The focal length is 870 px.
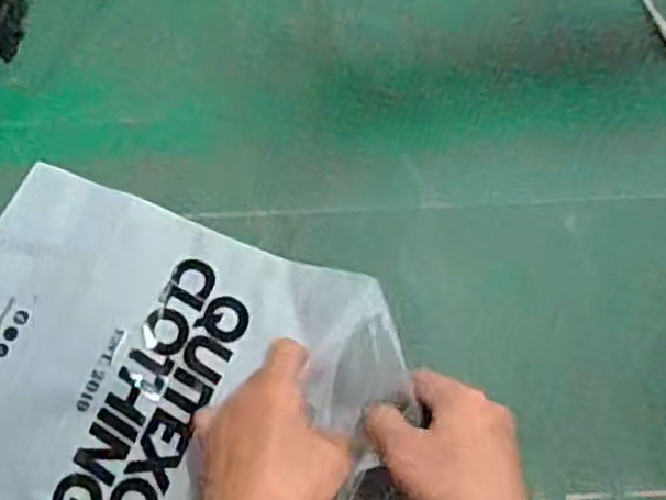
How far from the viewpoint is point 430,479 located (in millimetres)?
480

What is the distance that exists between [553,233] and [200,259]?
10.01 inches

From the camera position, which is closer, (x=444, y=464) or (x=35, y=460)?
(x=444, y=464)

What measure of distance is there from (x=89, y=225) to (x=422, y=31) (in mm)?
322

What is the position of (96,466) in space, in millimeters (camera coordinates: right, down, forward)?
(-155, 142, 557)

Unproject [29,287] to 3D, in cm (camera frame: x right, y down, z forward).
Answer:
(-21.8, 2.7, 60.7)

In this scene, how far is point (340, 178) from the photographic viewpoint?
0.665 metres

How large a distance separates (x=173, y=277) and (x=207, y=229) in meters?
0.045

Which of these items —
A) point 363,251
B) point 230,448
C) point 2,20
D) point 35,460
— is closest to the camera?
point 230,448

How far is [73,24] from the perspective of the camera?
0.715m

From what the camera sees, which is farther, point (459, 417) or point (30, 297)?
point (30, 297)

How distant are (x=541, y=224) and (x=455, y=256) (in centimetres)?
6.5

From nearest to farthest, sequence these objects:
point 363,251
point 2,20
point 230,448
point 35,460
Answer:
1. point 230,448
2. point 35,460
3. point 363,251
4. point 2,20

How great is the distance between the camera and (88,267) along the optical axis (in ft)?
2.025

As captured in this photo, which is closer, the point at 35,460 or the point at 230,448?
the point at 230,448

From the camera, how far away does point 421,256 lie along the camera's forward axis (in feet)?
2.087

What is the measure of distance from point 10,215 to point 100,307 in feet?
0.333

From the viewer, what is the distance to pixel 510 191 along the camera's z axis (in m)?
0.651

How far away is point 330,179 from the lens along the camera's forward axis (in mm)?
666

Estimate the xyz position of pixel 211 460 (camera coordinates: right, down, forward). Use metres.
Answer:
(-0.068, 0.118, 0.482)

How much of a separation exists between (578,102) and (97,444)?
0.456 metres

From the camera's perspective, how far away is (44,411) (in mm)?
570

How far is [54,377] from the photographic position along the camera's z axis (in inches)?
22.88
